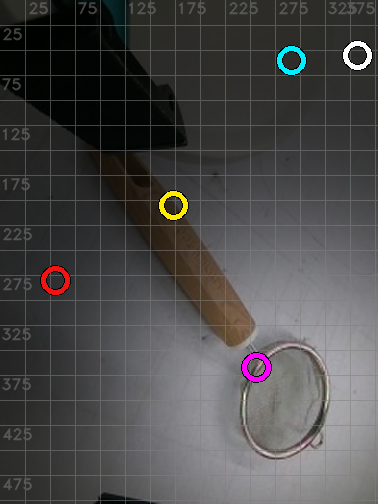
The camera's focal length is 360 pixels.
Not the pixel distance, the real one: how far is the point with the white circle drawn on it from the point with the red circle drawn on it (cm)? It comes to 26.9 centimetres.
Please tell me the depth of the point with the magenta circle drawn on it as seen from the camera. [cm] About 20.8 centimetres.
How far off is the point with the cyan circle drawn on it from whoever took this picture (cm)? I'd estimate 22.4 centimetres.
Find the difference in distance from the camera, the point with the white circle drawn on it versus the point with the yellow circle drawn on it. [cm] About 10.7 centimetres further away.
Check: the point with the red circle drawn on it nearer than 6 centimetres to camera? No.
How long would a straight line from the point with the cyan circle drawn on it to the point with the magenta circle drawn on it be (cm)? Roughly 18.3 centimetres in a straight line.
